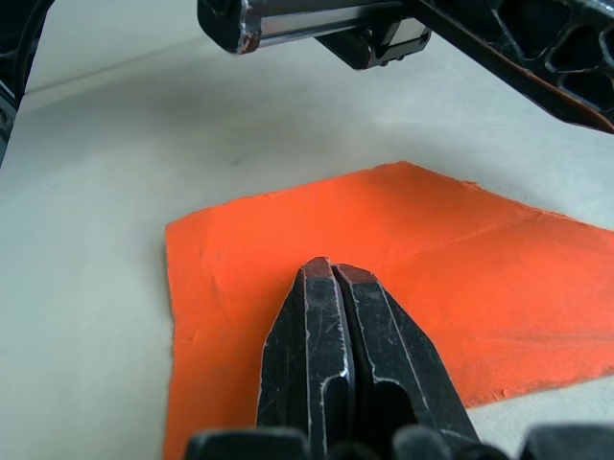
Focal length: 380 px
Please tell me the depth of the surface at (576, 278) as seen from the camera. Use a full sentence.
The distance between the lens and the surface at (576, 278) is 94mm.

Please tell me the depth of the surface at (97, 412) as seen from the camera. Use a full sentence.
The distance between the lens and the surface at (97, 412) is 91mm.

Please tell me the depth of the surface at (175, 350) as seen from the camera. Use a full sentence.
The distance between the lens and the surface at (175, 350) is 97mm.

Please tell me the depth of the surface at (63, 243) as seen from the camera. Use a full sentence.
The distance between the lens and the surface at (63, 243) is 128mm.

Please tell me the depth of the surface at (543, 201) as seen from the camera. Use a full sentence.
The distance between the lens and the surface at (543, 201) is 111mm.

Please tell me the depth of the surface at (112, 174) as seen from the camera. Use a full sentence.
The distance between the lens and the surface at (112, 174) is 146mm.

